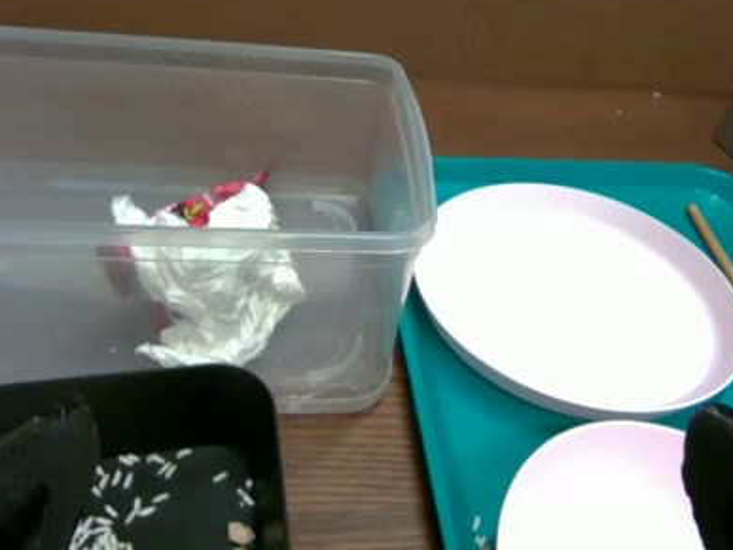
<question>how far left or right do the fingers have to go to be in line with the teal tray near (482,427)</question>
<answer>right: 4.1 cm</answer>
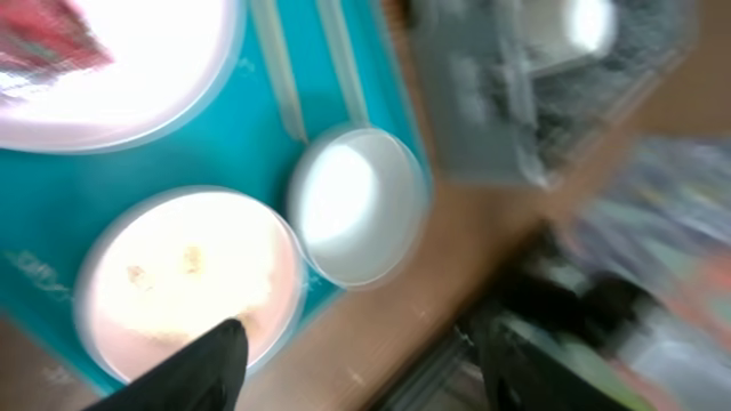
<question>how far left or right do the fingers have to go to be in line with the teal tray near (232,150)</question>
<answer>left: 9.4 cm</answer>
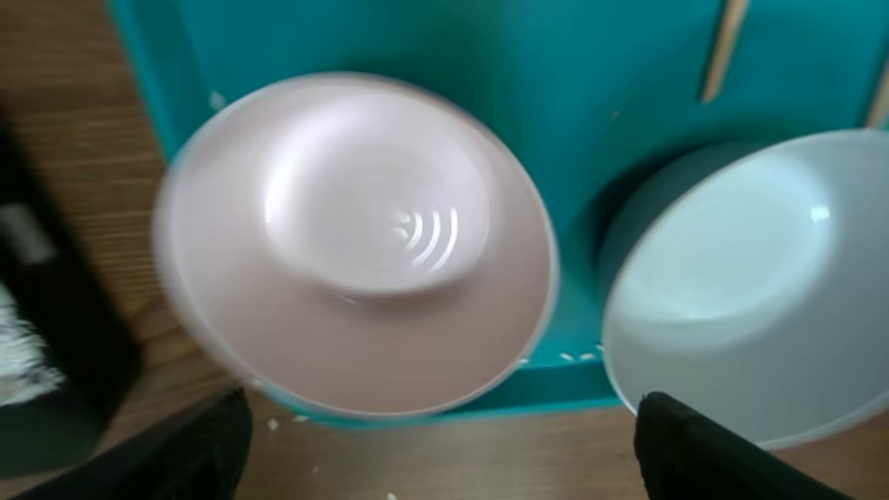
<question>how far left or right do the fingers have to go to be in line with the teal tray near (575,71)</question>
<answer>right: 4.7 cm</answer>
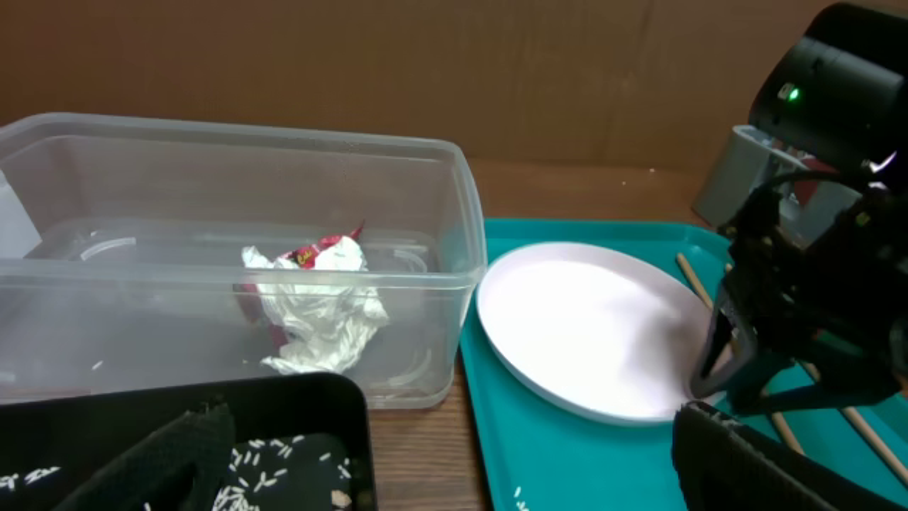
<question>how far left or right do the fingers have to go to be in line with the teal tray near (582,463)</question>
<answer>right: 7.4 cm</answer>
